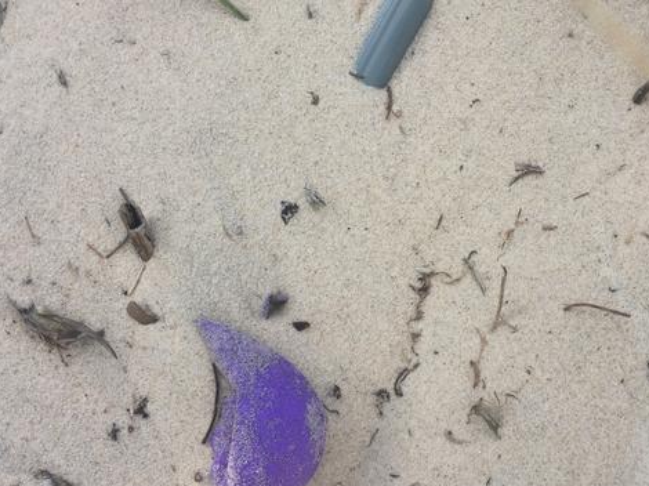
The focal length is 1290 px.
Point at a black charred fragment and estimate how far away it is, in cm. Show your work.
Position in the image: (136, 228)
Opposite edges: (120, 188), (148, 260)
Size in pixels = √((148 - 120)² + (260 - 188)²) = 77 px
Physical size ≈ 1.4 cm
Distance = focal length · physical size / size in pixels = 1290 · 1.4 / 77 = 23.5 cm
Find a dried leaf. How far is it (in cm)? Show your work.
Position in the image: (61, 329)
Opposite edges: (13, 305), (118, 355)
Size in pixels = √((118 - 13)² + (355 - 305)²) = 116 px
Physical size ≈ 2.1 cm
Distance = focal length · physical size / size in pixels = 1290 · 2.1 / 116 = 23.4 cm
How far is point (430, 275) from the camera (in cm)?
23.5
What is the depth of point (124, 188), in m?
0.238
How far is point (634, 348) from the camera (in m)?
0.230
